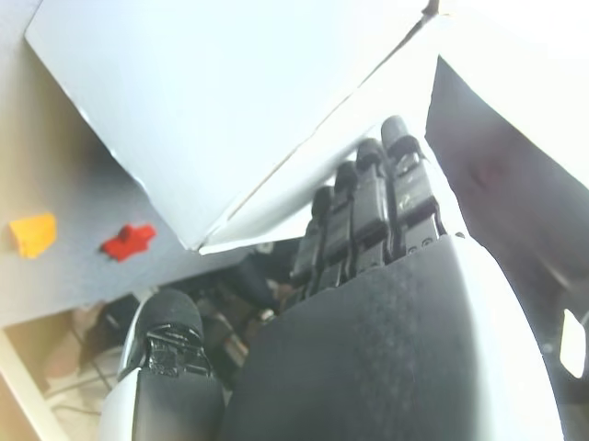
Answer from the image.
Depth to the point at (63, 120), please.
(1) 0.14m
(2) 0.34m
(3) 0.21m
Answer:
3
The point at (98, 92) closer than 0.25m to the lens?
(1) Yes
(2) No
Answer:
1
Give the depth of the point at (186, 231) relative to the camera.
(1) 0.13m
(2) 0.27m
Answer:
1
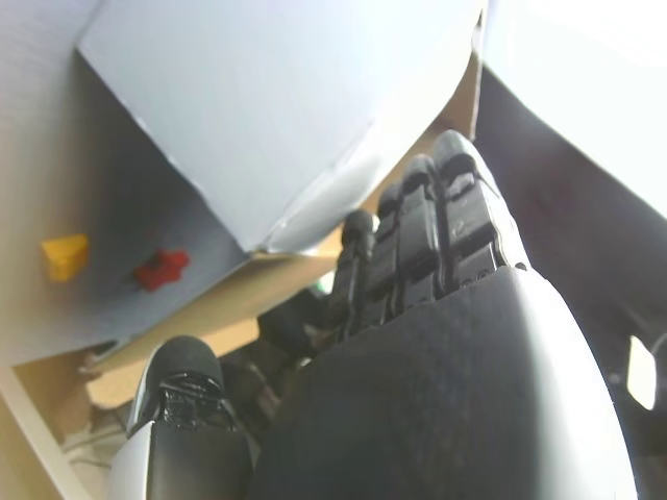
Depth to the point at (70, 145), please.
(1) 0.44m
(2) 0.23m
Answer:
2
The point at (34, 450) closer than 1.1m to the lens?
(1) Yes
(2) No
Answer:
1
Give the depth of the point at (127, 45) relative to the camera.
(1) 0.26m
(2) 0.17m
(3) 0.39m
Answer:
2
